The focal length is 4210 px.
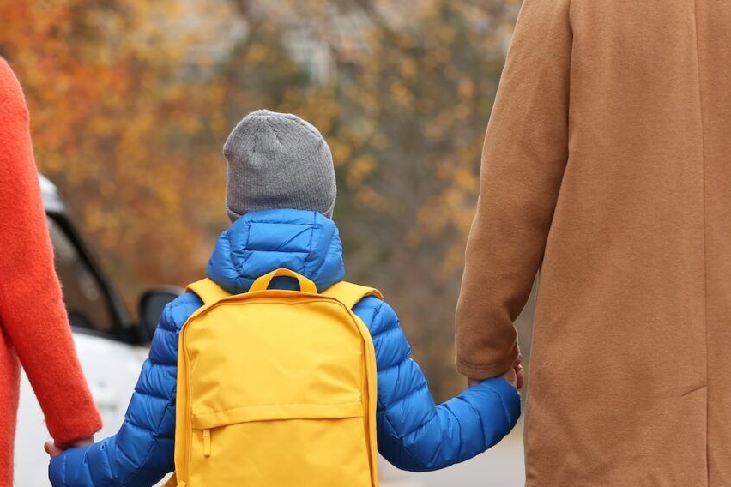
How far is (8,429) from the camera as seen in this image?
769cm

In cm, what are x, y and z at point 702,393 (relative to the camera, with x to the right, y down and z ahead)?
(59, 26, 741)

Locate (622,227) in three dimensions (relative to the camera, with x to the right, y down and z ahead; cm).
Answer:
(46, -3, 751)

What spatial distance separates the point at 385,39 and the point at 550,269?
26999 mm

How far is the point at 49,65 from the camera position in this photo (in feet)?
83.6

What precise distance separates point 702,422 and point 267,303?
82cm

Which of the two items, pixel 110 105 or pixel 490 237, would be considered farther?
pixel 110 105

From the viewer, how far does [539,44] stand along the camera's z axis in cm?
767

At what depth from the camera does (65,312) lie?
7.86 metres

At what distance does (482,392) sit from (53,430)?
83 centimetres

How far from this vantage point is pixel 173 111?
2062 inches

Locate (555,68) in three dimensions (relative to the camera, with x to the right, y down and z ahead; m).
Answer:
(0.34, -0.32, 7.63)

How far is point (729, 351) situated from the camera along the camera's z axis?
24.4ft

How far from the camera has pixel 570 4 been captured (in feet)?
25.1

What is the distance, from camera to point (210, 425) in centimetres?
743

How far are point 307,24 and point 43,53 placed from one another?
895 cm

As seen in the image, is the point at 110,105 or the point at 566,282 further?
the point at 110,105

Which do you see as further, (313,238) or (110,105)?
(110,105)

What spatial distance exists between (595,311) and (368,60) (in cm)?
2741

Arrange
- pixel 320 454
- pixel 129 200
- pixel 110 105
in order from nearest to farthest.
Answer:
pixel 320 454
pixel 110 105
pixel 129 200

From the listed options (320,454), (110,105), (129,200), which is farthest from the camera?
(129,200)

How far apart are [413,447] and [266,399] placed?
0.37m

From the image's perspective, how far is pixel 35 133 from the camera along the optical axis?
25981 mm
